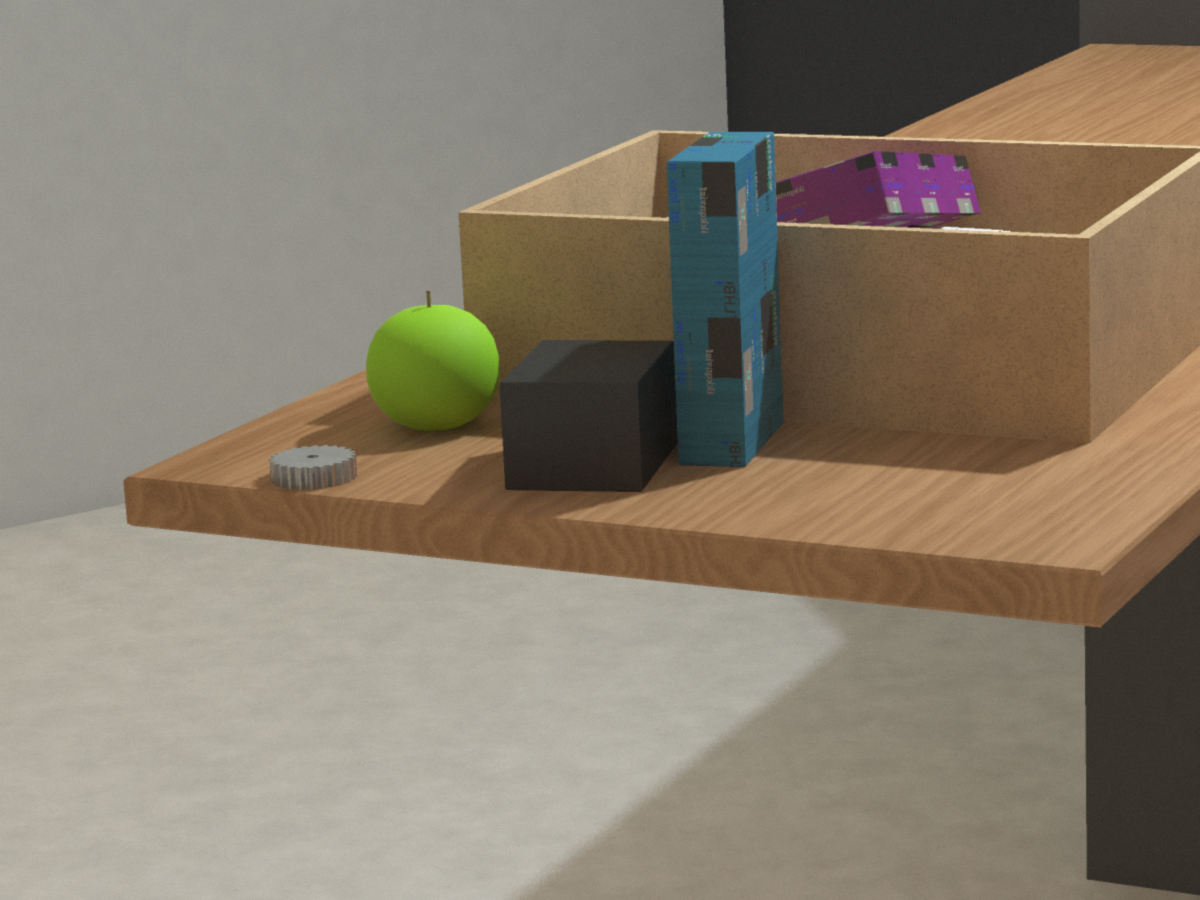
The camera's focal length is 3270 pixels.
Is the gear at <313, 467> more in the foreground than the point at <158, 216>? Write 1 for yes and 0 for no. 1
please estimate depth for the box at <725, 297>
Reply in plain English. I'd say 184 cm.
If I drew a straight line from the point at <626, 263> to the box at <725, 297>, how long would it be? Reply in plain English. Somewhere around 15 cm.
